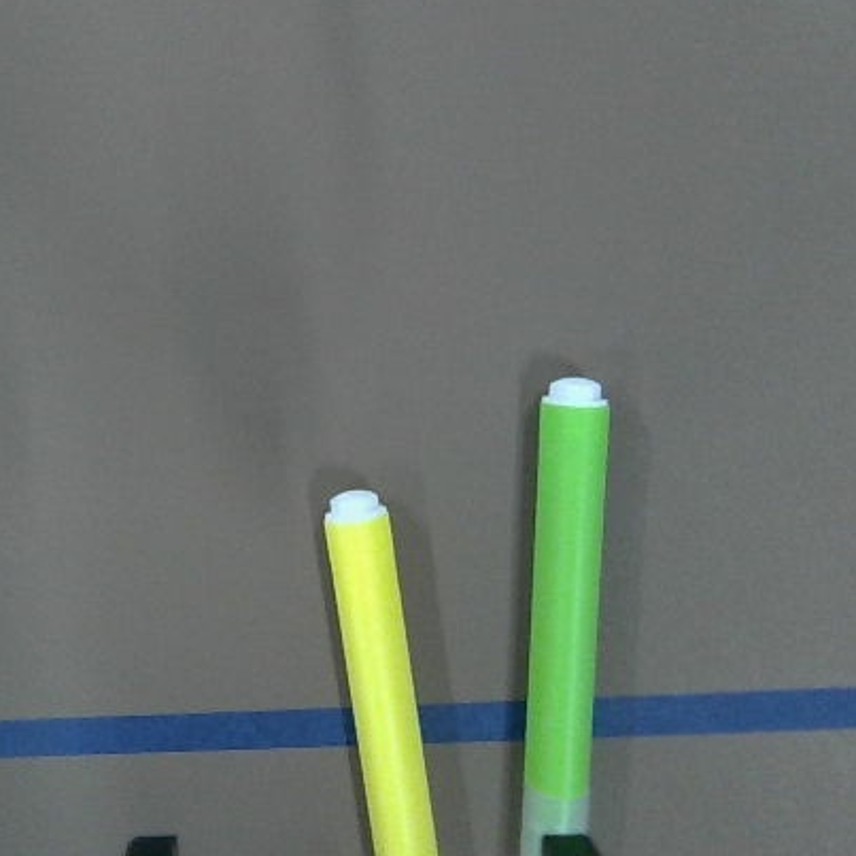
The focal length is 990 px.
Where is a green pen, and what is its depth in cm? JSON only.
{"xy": [572, 453], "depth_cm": 23.1}
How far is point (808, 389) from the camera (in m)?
0.236
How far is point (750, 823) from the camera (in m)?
0.241
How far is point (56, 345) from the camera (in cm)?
25.9
